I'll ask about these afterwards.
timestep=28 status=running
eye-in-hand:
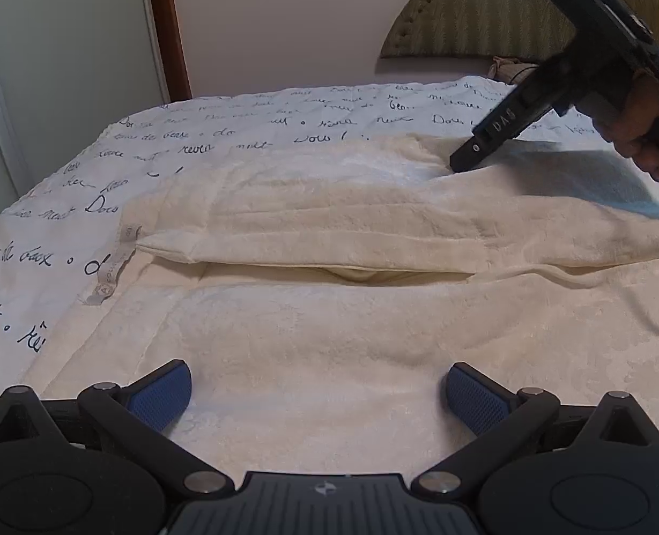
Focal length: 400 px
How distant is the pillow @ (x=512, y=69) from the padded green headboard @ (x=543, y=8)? My estimate is 32.7 cm.
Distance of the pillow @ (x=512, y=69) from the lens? Its depth is about 104.9 cm.
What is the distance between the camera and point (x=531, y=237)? Point (x=531, y=237) sits about 18.2 cm away.
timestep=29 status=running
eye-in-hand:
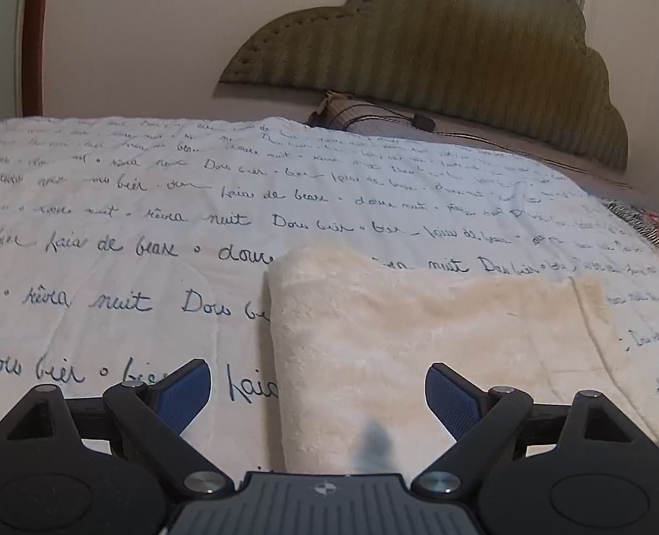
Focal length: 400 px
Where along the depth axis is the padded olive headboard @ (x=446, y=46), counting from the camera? The depth is 133.8 cm.
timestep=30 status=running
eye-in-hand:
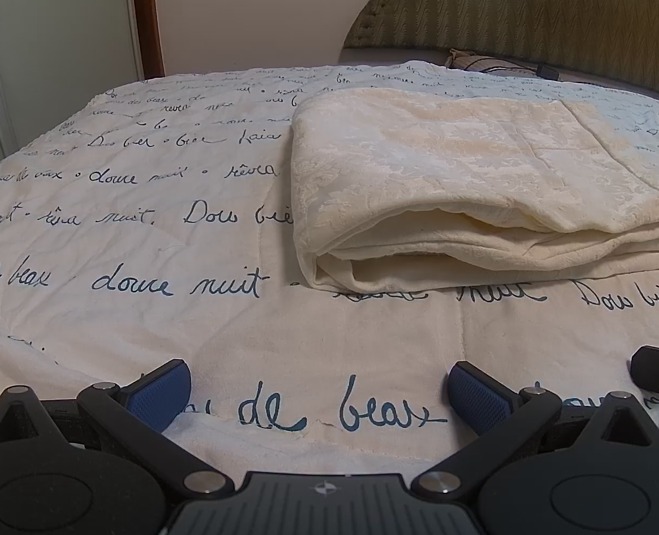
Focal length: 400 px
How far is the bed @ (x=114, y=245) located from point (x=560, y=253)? They're about 24.5 cm apart.
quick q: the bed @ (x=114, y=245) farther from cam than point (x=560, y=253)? Yes
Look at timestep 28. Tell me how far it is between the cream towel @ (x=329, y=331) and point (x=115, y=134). approx 54.9 cm
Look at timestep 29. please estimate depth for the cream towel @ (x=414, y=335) Estimated at 23.8 cm.
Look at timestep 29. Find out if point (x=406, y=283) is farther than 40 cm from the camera No
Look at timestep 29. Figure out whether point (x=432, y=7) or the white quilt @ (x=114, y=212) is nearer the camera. The white quilt @ (x=114, y=212) is nearer.
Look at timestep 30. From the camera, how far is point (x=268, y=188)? Maybe 26.5 cm.
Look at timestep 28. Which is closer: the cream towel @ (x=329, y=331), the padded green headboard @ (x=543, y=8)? Closer: the cream towel
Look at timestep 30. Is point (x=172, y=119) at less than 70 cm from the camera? Yes
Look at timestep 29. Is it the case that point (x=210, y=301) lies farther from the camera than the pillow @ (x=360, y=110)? No
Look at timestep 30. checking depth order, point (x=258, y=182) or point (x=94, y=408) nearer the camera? The closer one is point (x=94, y=408).
